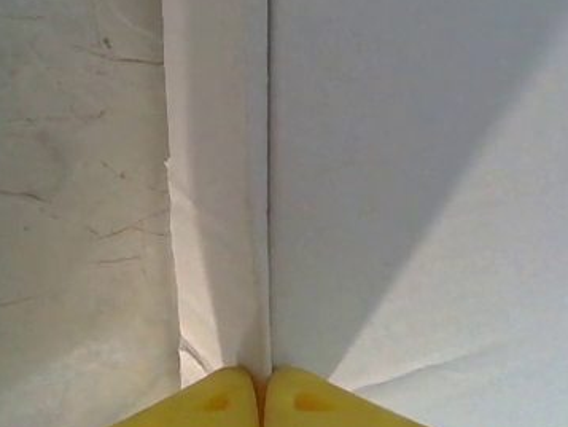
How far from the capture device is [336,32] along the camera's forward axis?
7.9cm

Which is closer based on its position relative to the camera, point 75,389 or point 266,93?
point 266,93

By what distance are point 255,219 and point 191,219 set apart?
22 millimetres

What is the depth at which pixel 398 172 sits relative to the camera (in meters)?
0.09

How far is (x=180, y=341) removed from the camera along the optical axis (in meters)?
0.11

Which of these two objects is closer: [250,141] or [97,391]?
[250,141]

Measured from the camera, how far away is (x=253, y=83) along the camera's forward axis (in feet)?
0.25

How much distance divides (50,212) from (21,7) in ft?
0.10

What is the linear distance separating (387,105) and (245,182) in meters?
0.02

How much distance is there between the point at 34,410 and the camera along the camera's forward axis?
0.340ft

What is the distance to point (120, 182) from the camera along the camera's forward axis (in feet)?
0.33

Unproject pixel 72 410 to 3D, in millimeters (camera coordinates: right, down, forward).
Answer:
(-36, 33, 107)

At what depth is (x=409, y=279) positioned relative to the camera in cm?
10.0

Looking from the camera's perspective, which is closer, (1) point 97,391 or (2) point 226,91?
(2) point 226,91

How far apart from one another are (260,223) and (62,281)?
39 millimetres

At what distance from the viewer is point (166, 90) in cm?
10.1

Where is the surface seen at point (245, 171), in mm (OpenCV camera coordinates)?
(-5, -5, 79)

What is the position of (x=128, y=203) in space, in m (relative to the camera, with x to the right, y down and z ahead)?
(-0.026, -0.002, 0.103)

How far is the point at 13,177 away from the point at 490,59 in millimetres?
74

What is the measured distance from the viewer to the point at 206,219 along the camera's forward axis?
0.09 m
